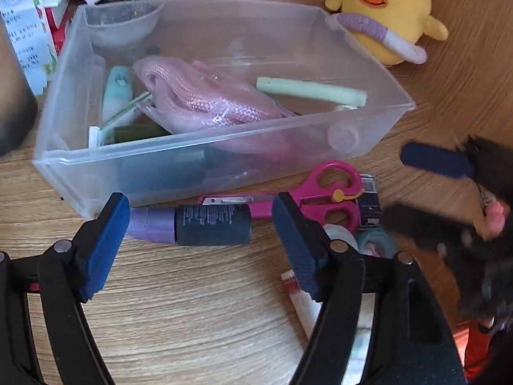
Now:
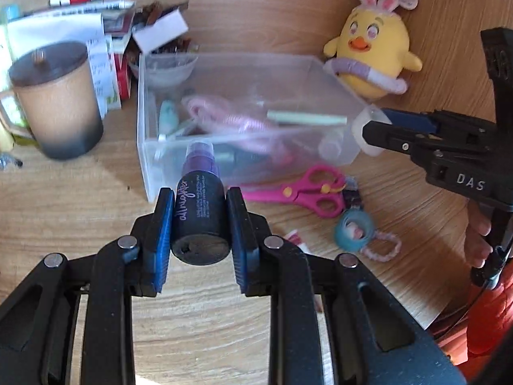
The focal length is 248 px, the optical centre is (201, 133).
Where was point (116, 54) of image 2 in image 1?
[48, 9]
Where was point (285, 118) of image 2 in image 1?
[283, 88]
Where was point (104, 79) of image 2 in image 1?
[37, 43]
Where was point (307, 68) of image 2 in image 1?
[310, 22]
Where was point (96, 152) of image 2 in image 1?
[27, 145]
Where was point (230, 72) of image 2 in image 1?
[205, 22]
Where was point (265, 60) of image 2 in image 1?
[255, 8]
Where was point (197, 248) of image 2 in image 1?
moved
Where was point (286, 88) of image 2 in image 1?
[282, 46]
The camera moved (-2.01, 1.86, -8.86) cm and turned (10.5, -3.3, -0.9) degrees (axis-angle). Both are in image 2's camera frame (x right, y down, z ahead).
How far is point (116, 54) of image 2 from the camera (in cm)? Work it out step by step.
In image 1: (48, 9)
Lens distortion: too large to triangulate
Estimated depth ≈ 28.9 cm
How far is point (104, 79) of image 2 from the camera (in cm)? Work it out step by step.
In image 1: (37, 43)
Lens distortion: too large to triangulate
Estimated depth ≈ 30.5 cm
